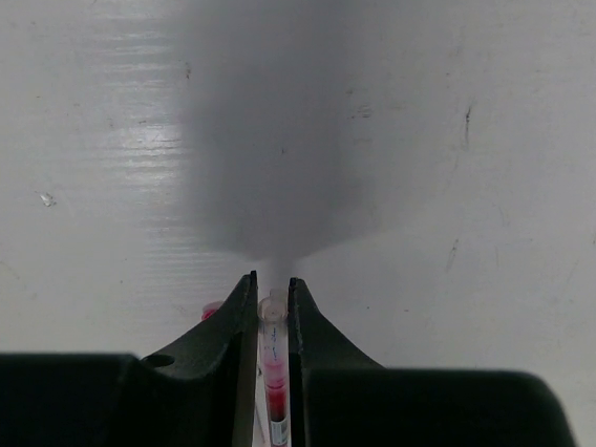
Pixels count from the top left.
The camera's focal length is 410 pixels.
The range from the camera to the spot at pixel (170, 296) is 6.5 in.
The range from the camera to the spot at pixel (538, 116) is 5.5 in.
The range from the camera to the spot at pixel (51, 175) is 5.1 in.
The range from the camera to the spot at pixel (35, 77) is 4.5 in.
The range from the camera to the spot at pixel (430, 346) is 8.1 in.
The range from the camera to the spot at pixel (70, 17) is 4.2 in.
